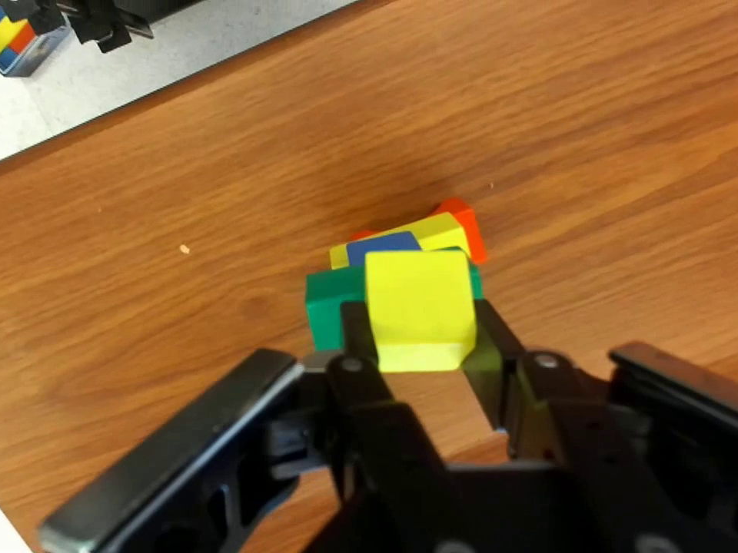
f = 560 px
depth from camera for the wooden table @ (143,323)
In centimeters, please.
I'd say 31.0 centimeters.
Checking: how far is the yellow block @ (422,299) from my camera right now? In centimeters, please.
Roughly 15.9 centimeters from the viewpoint.
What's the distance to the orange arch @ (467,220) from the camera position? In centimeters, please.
The orange arch @ (467,220) sits about 27.3 centimeters away.
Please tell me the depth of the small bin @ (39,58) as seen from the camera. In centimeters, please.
I'd estimate 93.3 centimeters.
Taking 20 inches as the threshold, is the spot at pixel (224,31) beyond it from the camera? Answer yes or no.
yes
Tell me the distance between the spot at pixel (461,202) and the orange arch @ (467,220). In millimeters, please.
Roughly 21 millimeters.
